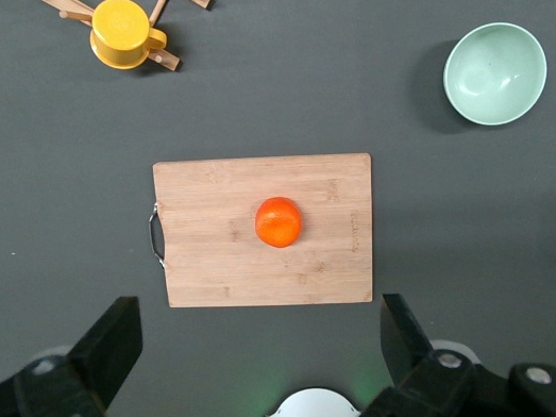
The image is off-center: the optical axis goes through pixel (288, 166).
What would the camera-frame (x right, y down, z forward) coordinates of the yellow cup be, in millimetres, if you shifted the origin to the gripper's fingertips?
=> (-191, -223, 336)
